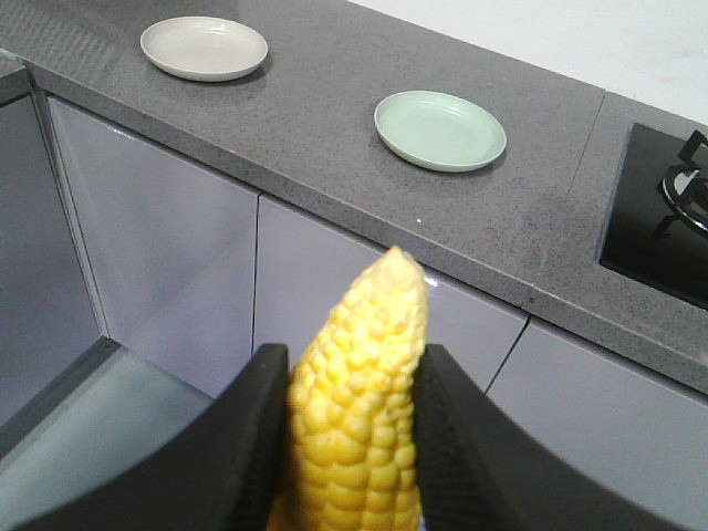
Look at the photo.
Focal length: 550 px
**Question:** The surface at 383,423 or the surface at 690,107, farther from camera?
**Answer:** the surface at 690,107

**Question:** Please estimate how far the surface at 68,311 lies from the surface at 129,404.
**Answer:** around 32 cm

**Question:** When you look at this photo, can you tell me which of the two, the surface at 698,152 or the surface at 68,311, is positioned farther away from the camera that took it?
**Answer:** the surface at 68,311

**Question:** please estimate depth for the surface at 600,456
**Answer:** around 69 cm

**Question:** Estimate the camera's range to the surface at 129,404.
**Answer:** around 139 cm

**Question:** From the camera, how far is the surface at 617,378?
**Answer:** around 67 cm

**Question:** Let me check the distance from the surface at 383,423 to the surface at 698,152.
**Answer:** around 95 cm

